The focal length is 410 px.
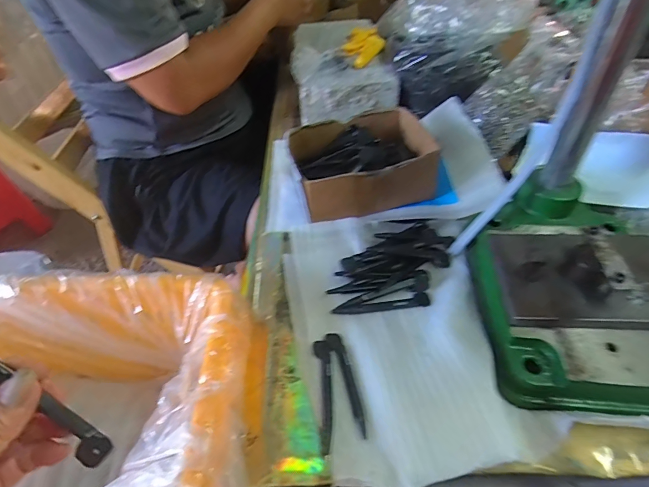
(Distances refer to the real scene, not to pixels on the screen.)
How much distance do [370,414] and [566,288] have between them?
0.645ft

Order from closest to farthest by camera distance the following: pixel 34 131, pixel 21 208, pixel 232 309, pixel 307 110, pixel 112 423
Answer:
pixel 232 309 < pixel 112 423 < pixel 307 110 < pixel 34 131 < pixel 21 208

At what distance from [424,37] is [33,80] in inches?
56.30

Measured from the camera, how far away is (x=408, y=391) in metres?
0.322

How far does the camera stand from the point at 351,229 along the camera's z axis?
1.509 ft

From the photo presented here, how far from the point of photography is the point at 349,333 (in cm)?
38.1

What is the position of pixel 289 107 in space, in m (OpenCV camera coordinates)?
(-0.057, -0.224, 0.673)

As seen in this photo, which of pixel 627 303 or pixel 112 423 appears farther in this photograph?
pixel 112 423

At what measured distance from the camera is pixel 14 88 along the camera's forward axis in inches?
54.12

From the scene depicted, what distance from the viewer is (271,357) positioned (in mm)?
373

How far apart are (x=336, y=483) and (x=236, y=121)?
0.664 meters

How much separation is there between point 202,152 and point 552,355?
2.127ft

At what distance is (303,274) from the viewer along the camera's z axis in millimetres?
428

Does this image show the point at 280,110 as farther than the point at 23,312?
Yes

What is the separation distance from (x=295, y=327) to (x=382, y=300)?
9.0 centimetres

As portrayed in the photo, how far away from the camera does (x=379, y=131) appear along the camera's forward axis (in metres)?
0.537

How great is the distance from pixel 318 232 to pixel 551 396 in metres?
0.268

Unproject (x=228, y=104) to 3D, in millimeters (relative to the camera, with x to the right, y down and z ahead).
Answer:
(-184, -267, 782)

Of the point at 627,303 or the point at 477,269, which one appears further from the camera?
the point at 477,269

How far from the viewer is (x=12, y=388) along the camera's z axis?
0.211m

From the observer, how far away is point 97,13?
480 mm

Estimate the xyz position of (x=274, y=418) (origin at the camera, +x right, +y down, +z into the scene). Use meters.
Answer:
(-0.041, 0.144, 0.335)

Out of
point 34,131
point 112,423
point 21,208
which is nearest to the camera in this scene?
point 112,423
